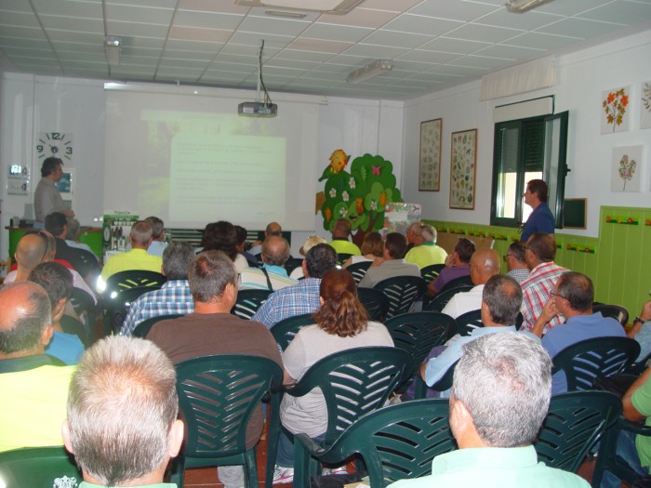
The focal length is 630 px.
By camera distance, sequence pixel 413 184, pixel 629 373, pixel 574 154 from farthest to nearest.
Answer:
pixel 413 184, pixel 574 154, pixel 629 373

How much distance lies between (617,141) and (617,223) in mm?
827

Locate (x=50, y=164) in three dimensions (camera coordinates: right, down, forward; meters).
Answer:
(-3.47, -1.00, 8.00)

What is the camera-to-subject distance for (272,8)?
5.55m

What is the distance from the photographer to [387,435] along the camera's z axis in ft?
7.42

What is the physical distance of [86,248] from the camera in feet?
18.7

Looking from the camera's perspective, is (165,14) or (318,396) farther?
(165,14)

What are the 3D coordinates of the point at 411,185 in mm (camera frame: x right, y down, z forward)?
(1468, -1000, 10812)

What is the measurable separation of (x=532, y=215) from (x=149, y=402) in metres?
6.11

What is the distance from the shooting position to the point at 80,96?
31.4 ft

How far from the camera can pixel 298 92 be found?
1028 cm

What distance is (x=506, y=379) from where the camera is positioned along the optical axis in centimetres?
134

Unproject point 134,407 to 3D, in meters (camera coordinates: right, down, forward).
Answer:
(-0.34, 0.29, 1.13)

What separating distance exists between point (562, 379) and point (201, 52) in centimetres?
597

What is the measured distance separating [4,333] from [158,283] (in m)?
2.49

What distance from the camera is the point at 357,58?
7.56 metres

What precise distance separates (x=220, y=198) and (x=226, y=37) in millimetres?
3285

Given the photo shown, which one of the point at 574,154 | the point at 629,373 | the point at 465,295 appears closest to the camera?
the point at 629,373

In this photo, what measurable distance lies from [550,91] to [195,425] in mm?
6352

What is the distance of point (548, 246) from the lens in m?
4.54

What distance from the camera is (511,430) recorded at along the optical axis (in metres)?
1.33

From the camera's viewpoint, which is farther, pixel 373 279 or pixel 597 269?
pixel 597 269

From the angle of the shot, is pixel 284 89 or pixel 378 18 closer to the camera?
pixel 378 18
